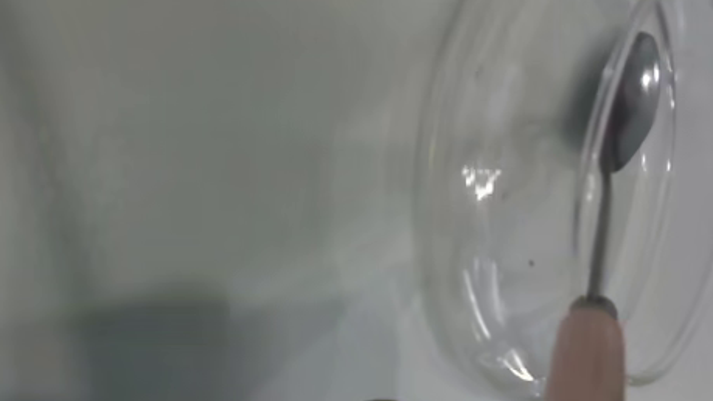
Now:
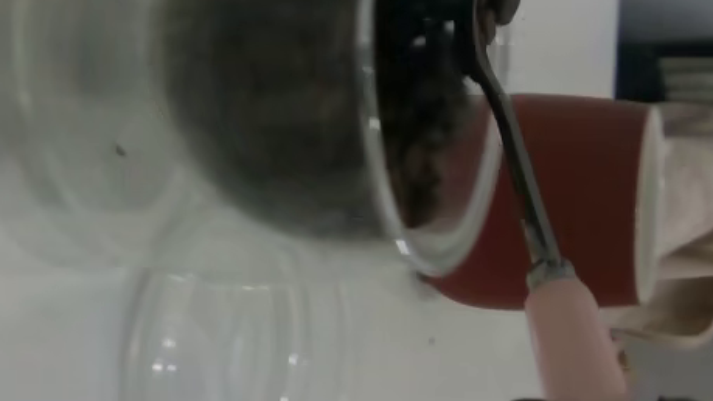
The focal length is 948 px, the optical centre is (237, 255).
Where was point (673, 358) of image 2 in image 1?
out of view
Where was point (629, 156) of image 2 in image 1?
out of view
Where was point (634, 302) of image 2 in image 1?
out of view
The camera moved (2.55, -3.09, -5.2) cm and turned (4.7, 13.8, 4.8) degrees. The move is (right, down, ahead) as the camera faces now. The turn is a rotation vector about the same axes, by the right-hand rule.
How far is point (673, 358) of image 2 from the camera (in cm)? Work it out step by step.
Same point in image 1: out of view, so can't triangulate
Depth by eye ~ 155.5 cm
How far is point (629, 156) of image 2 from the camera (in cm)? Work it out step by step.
Same point in image 1: out of view, so can't triangulate
Depth by eye ~ 35.6 cm
